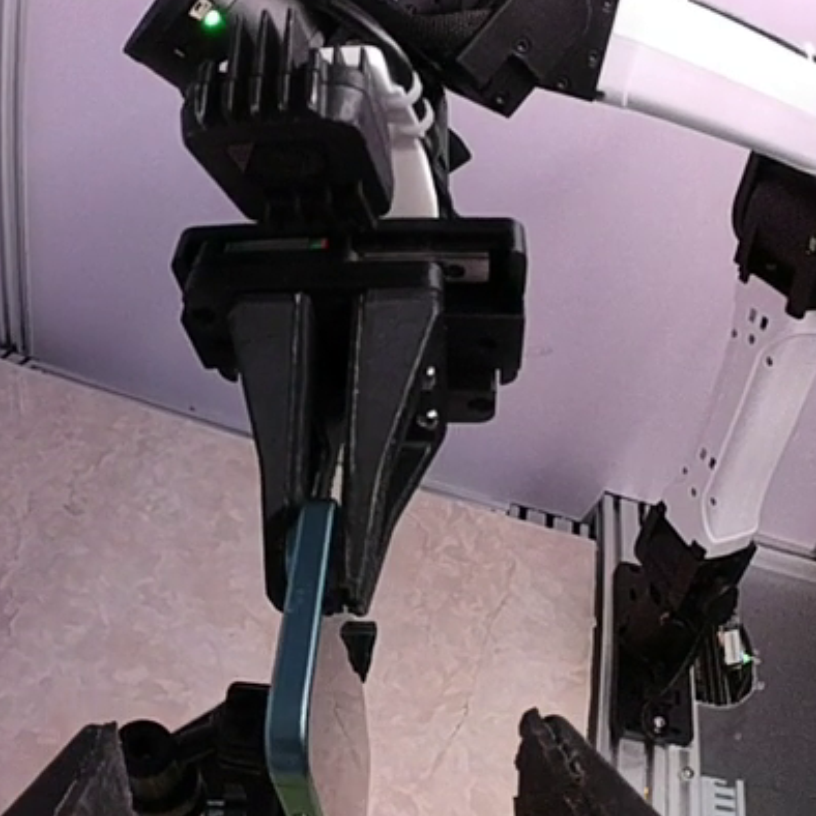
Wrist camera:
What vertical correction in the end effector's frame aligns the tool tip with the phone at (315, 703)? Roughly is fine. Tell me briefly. It's 0.03 m down.
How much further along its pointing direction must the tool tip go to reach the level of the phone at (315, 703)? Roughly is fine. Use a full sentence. Depth-wise, along the approach, the phone at (315, 703) lies in front of the fingers by 0.03 m.
